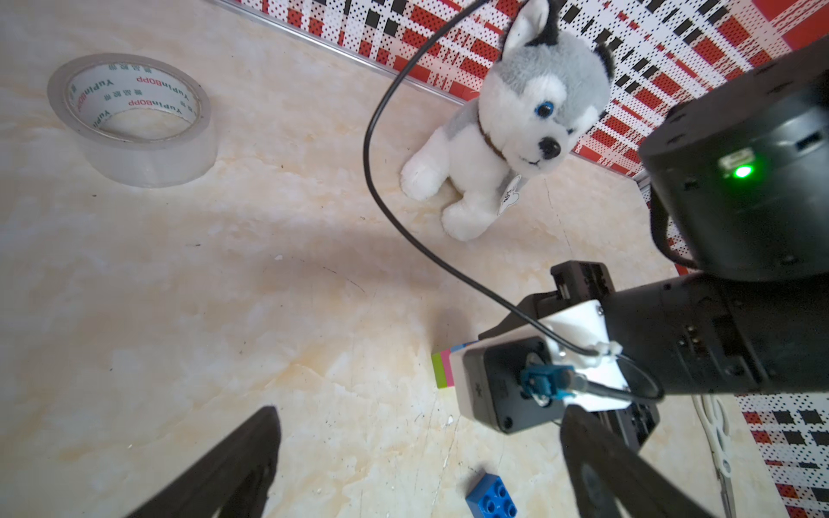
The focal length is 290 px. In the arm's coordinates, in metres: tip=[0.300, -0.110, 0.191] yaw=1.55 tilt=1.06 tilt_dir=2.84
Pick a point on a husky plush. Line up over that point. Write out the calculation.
Husky plush: pixel (507, 137)
Spot straight below the gripper: (321, 429)
Error right in the picture ~ 0.110 m
Error up in the picture ~ 0.224 m
Picture right, in the arm's axes = (cos(yaw), sin(yaw)) = (cos(1.55), sin(1.55)) = (0.021, 1.000)
Picture up, in the arm's axes = (-sin(yaw), cos(yaw)) = (-1.000, 0.021)
Move = error right * picture right + error up * picture up = 0.110 * (0.021, 1.000) + 0.224 * (-1.000, 0.021) = (-0.222, 0.115) m
New position = tip + move = (0.300, -0.110) + (-0.222, 0.115) = (0.078, 0.005) m
Distance to move = sqrt((-0.222)**2 + 0.115**2) = 0.250 m
Lined up before moving (within 0.02 m)? 0.250 >= 0.02, so no
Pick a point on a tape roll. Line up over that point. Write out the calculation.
Tape roll: pixel (102, 85)
Spot straight below the gripper: (321, 429)
Error right in the picture ~ -0.219 m
Error up in the picture ~ 0.229 m
Picture right, in the arm's axes = (cos(yaw), sin(yaw)) = (cos(1.55), sin(1.55)) = (0.021, 1.000)
Picture up, in the arm's axes = (-sin(yaw), cos(yaw)) = (-1.000, 0.021)
Move = error right * picture right + error up * picture up = -0.219 * (0.021, 1.000) + 0.229 * (-1.000, 0.021) = (-0.234, -0.214) m
New position = tip + move = (0.300, -0.110) + (-0.234, -0.214) = (0.066, -0.324) m
Distance to move = sqrt((-0.234)**2 + (-0.214)**2) = 0.317 m
Lined up before moving (within 0.02 m)? 0.317 >= 0.02, so no
